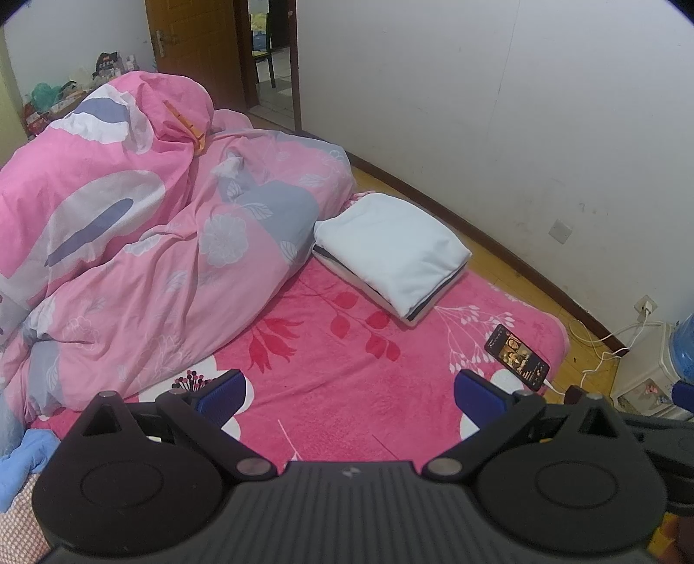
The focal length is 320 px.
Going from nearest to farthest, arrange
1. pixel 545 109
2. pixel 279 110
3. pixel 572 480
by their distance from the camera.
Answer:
pixel 572 480, pixel 545 109, pixel 279 110

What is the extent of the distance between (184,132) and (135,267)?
1.250 ft

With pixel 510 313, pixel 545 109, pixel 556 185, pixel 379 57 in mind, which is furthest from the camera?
pixel 379 57

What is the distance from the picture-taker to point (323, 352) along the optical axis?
2.093 feet

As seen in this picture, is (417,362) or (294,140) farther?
(294,140)

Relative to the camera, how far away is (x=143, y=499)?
4.3 centimetres

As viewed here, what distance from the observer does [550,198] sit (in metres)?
1.044

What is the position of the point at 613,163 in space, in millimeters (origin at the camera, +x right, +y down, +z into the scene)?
(902, -458, 760)

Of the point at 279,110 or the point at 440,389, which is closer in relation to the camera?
the point at 440,389

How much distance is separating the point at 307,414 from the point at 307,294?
0.268 m

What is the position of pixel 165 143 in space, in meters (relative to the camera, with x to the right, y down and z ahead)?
(-0.443, -0.371, 0.625)

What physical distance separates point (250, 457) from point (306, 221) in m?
0.685

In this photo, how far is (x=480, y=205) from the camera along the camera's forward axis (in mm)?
1320

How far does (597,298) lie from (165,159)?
160.8cm

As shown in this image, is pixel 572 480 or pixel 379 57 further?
pixel 379 57

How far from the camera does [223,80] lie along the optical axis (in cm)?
174.2

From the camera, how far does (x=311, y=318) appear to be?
68.3 cm

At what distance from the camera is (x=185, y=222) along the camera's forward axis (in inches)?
22.86

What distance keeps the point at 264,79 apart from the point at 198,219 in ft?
8.658

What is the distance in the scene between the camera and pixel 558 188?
3.261 ft

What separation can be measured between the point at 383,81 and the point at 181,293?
4.163 ft

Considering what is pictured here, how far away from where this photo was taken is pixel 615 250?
36.70 inches

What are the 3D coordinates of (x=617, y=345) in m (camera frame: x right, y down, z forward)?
(1.239, 0.222, 1.111)
